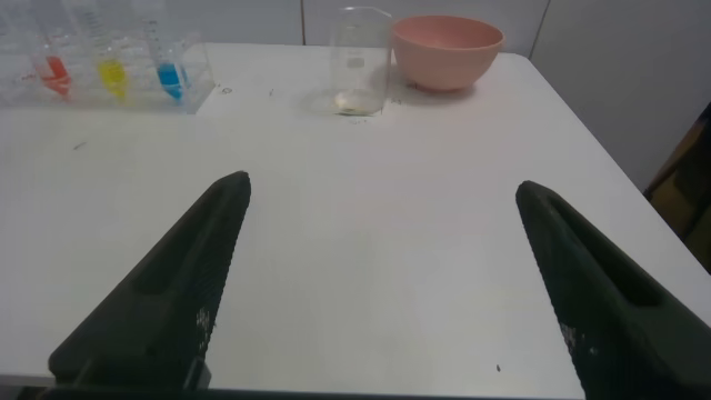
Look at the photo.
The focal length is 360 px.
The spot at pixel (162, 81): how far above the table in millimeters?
37mm
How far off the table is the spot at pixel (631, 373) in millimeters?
152mm
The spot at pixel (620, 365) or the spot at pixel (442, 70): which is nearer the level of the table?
the spot at pixel (442, 70)
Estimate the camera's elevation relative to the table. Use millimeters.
220mm
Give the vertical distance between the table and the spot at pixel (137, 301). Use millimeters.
159mm
